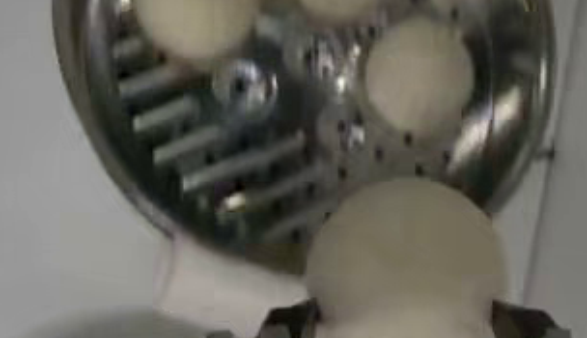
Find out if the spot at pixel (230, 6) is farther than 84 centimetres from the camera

No

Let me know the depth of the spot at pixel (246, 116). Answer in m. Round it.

About 0.42 metres.

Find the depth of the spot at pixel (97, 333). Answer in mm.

The depth is 515 millimetres.

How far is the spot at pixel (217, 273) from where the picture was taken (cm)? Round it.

The spot at pixel (217, 273) sits about 34 centimetres away.

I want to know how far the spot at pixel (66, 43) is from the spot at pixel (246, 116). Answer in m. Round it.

About 0.12 metres apart.

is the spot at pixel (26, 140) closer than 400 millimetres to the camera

No

